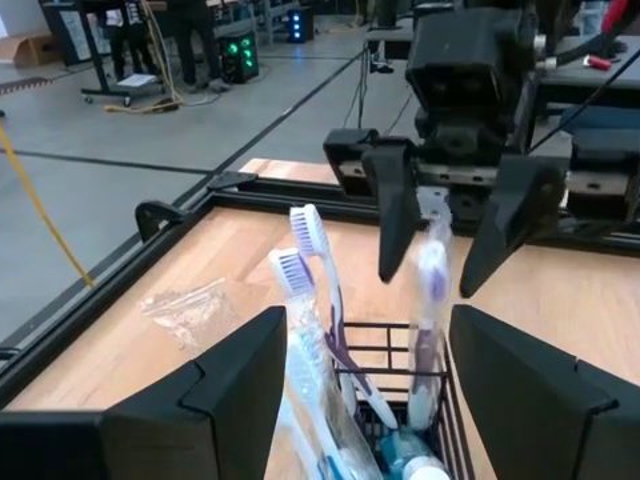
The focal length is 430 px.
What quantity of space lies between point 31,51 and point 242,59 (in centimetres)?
283.0

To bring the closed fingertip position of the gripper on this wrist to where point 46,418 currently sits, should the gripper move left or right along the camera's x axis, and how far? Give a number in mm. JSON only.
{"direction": "left", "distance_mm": 35}

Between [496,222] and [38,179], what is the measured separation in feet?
10.70

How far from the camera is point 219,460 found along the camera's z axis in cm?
6.1

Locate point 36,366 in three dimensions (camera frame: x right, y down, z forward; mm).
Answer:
(-257, 114, 390)

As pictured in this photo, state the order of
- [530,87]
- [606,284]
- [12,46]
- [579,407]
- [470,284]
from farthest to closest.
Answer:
1. [12,46]
2. [606,284]
3. [530,87]
4. [470,284]
5. [579,407]

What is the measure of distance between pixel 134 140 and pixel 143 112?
669 millimetres

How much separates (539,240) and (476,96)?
33.9cm

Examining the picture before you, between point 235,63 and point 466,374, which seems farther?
point 235,63

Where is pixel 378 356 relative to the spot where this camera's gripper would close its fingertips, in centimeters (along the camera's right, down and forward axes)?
(4.1, 8.5, 27.8)

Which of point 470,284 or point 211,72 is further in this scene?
point 211,72

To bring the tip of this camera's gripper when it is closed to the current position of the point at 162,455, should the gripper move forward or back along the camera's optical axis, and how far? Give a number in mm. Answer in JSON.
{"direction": "back", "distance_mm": 64}

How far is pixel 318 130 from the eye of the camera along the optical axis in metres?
3.26

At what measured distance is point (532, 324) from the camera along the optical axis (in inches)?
16.24

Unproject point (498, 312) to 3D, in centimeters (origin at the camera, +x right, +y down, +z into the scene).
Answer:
(17.9, 7.3, 42.9)

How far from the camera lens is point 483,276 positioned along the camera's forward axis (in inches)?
8.44

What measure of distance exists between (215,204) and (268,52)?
532.1 centimetres

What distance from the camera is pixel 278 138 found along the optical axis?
124.78 inches

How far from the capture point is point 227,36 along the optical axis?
4.38 metres

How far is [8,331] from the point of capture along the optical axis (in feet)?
5.39

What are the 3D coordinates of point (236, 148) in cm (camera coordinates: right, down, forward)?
(-58.6, -64.3, 305.2)

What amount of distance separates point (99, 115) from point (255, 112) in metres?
1.43

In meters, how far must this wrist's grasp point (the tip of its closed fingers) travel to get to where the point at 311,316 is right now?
0.07

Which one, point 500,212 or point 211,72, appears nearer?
point 500,212

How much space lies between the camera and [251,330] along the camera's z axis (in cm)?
8.9

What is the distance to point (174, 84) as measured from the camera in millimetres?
4401

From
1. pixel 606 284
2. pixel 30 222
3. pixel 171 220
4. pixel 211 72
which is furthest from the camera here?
pixel 211 72
